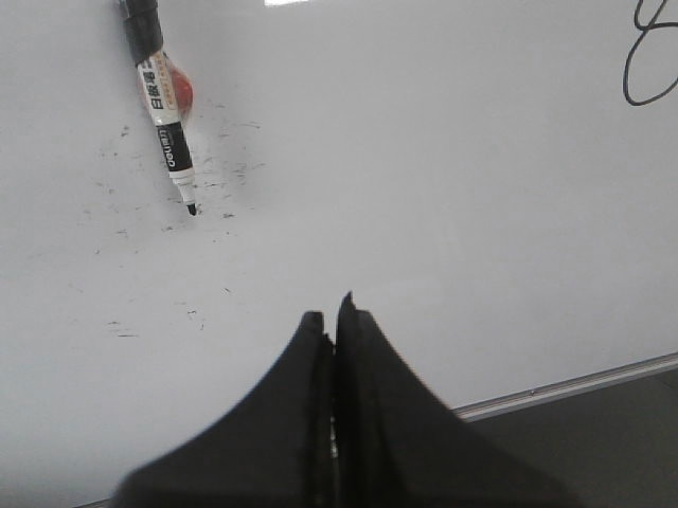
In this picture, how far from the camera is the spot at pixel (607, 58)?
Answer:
Somewhere near 360 mm.
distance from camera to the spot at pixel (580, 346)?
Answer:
Approximately 448 mm.
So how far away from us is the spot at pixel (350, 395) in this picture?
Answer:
Looks like 96 mm.
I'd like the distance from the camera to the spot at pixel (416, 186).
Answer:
Close to 369 mm.
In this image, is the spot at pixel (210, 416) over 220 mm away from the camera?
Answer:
Yes.
